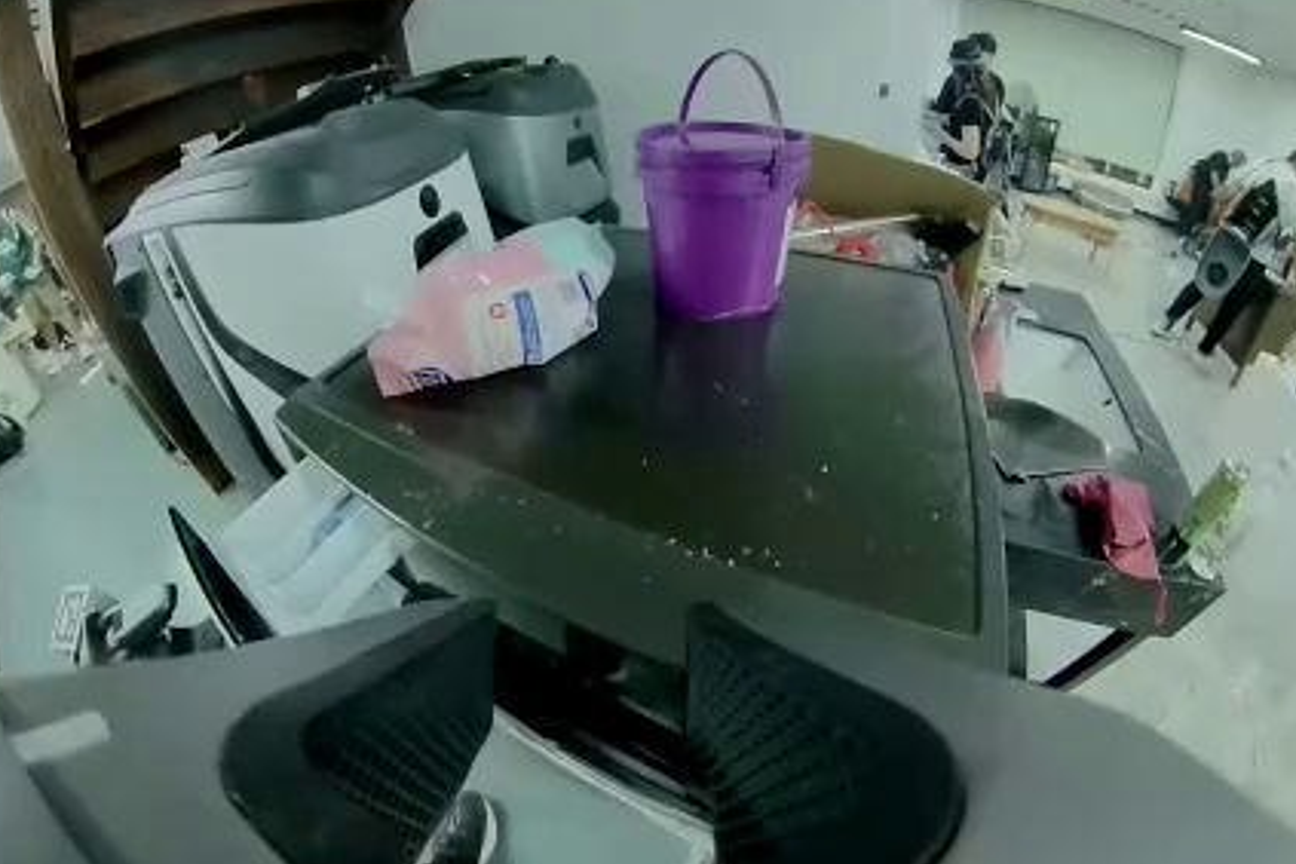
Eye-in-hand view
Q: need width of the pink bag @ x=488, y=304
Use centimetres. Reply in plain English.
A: Edge to edge, the pink bag @ x=488, y=304 spans 10.2 centimetres.
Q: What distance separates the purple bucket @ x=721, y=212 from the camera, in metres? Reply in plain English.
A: The purple bucket @ x=721, y=212 appears at a camera distance of 0.381 metres.
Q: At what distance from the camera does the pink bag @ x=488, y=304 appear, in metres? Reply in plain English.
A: The pink bag @ x=488, y=304 appears at a camera distance of 0.366 metres.
